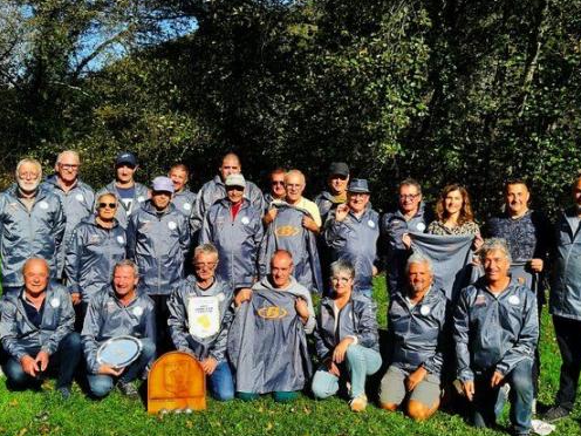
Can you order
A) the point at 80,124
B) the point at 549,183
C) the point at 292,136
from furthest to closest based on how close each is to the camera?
the point at 80,124
the point at 292,136
the point at 549,183

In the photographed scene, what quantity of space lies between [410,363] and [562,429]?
55.8 inches

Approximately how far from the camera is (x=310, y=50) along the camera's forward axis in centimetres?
1057

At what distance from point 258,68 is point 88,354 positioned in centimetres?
696

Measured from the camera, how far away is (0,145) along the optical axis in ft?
66.9

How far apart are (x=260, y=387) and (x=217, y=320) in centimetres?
78

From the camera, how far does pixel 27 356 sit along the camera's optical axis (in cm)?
591

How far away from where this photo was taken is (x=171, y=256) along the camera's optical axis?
6819 mm

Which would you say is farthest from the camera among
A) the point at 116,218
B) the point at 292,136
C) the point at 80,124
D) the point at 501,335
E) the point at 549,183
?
the point at 80,124

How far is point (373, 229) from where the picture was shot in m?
6.75

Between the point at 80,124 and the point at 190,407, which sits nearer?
the point at 190,407

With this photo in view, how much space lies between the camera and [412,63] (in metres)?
9.17

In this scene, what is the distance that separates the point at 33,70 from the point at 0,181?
11.7ft

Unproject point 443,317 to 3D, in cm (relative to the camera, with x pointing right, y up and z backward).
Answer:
(144, -93, -601)

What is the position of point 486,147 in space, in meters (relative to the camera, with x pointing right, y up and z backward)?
(3.12, 1.13, -10.21)

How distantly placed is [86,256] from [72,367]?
114 centimetres

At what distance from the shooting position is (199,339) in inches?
248

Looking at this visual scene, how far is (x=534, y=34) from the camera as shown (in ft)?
32.2

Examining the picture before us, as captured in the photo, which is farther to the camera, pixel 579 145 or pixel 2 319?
pixel 579 145

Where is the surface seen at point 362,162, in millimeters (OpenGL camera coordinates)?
(1217, 939, -10850)

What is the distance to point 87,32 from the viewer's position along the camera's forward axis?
57.7 feet

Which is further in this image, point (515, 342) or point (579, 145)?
point (579, 145)

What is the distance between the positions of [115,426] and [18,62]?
15.4 metres
